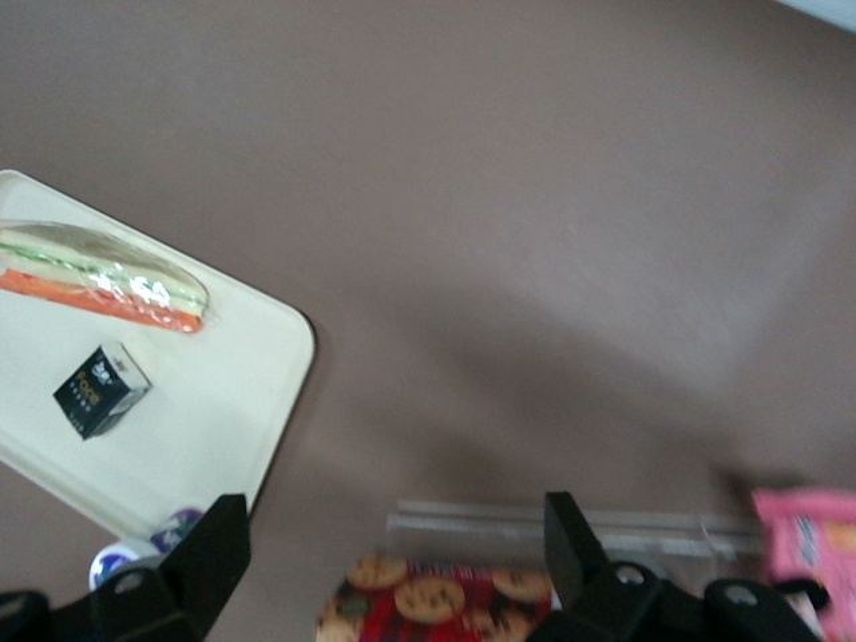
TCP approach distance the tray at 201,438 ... 29.8 cm
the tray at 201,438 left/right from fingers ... 20.2 cm left
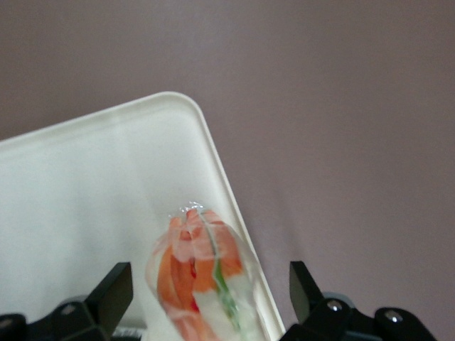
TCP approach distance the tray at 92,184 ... 9.9 cm
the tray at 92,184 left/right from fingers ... 11.7 cm left
